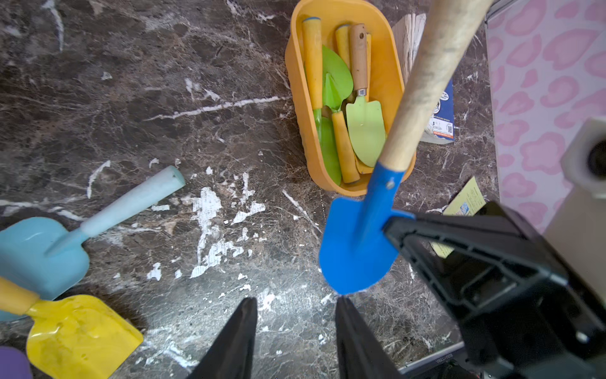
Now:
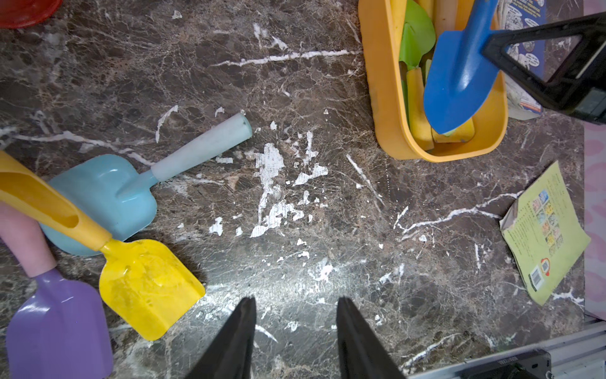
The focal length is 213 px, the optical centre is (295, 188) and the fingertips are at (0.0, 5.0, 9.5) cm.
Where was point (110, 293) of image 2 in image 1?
[39, 354]
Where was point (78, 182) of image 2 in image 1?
[2, 247]
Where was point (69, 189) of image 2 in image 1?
out of view
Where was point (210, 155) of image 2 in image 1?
[143, 207]
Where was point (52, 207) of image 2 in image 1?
out of view
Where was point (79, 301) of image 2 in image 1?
out of view
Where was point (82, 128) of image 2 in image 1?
[6, 192]
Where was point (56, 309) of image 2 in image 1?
out of view
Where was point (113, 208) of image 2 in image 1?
[41, 267]
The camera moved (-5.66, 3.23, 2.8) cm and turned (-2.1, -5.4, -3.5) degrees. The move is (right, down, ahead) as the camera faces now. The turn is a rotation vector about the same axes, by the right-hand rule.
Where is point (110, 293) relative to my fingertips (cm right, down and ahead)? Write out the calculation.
Match in image 1: (39, 354)
Lens distortion: small
With the camera's turn undone = (39, 354) rotated by (2.1, 5.4, 3.5) degrees = (80, 313)
Disparity in x = 80 − 110 = -30 px
Pixels from centre = 80 − 295 = -215 px
Depth = (focal length × move right − pixels from centre × move ahead) / disparity = (213 × (-5.66) − (-215) × 2.8) / (-30) = (-1205.58 − (-602)) / (-30) = -603.58 / (-30) = 20.1 cm
Right of the camera ≈ -17.6 cm
Down from the camera ≈ 9.3 cm
Offset = (right, down, depth) − fingertips = (-17.6, 9.3, 20.1) − (0.0, 5.0, 9.5) = (-17.6, 4.3, 10.6) cm
Between the fingers? no
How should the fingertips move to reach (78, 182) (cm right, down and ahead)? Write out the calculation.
Match in image 1: (2, 247)
Lens distortion: small, but non-square pixels can throw off triangulation
Depth ≈ 19.0 cm
Right of the camera = (x − centre x) × depth / focal length = (78 − 295) × 19.0 / 213 = -19.4 cm
Down from the camera = (y − centre y) × depth / focal length = (182 − 188) × 19.0 / 213 = -0.5 cm
Offset = (right, down, depth) − fingertips = (-19.4, -0.5, 19.0) − (0.0, 5.0, 9.5) = (-19.4, -5.5, 9.5) cm
Between the fingers? no
